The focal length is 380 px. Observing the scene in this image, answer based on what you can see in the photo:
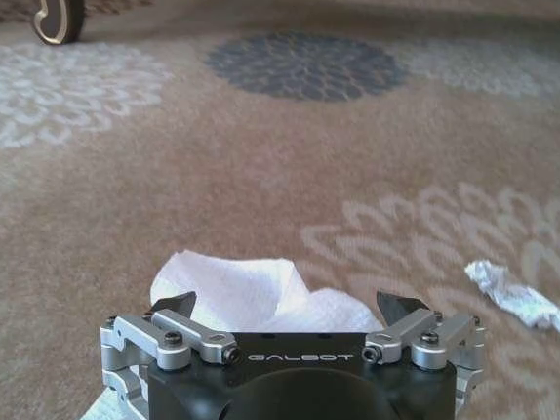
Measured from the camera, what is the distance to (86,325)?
26.1 cm

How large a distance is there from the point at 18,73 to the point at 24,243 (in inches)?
17.16

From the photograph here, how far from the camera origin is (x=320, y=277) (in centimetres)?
30.7

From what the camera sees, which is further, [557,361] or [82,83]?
[82,83]

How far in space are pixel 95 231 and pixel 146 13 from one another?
0.809 metres

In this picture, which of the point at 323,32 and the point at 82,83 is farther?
the point at 323,32

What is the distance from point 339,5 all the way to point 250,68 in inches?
23.22

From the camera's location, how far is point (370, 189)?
0.403 m

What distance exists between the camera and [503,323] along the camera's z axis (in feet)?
0.924

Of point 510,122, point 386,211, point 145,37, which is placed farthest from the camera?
point 145,37

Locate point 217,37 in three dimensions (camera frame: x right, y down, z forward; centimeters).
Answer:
(-13.3, -36.4, 80.0)

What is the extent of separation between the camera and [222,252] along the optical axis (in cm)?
32.2

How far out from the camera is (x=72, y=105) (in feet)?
1.716

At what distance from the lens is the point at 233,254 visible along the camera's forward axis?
321 millimetres

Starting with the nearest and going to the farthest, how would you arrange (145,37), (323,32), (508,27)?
(145,37) < (323,32) < (508,27)

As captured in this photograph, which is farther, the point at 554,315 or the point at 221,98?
the point at 221,98

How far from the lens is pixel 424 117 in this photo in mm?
544

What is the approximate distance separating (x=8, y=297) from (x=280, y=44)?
2.227 ft

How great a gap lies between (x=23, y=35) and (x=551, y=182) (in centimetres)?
95.3

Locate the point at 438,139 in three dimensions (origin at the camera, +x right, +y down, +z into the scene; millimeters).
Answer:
(204, -91, 496)

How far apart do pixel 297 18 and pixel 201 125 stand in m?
0.616

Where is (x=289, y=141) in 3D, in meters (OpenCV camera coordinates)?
(0.011, -0.085, 0.475)

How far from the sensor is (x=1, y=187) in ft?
1.234
